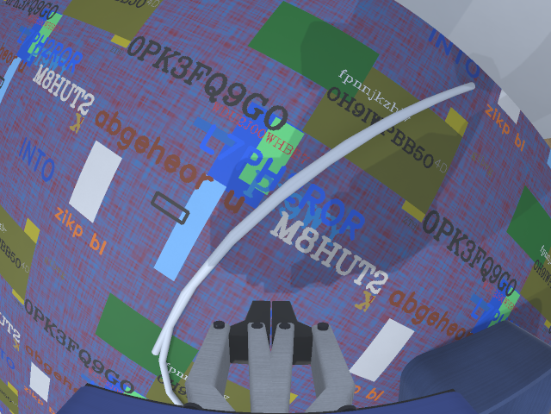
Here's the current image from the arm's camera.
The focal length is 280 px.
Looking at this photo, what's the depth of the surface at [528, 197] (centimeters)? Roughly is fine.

16 centimetres

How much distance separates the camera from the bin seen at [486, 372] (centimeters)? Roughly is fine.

12 centimetres

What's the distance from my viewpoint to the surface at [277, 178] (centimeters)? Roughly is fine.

16 centimetres

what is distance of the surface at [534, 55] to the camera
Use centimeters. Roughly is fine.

31 centimetres

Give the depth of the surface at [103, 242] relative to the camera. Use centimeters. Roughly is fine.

16 centimetres

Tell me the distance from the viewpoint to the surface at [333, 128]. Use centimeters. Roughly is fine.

16 centimetres

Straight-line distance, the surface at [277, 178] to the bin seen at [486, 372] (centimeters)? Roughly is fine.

19 centimetres

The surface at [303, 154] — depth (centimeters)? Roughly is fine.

16 centimetres

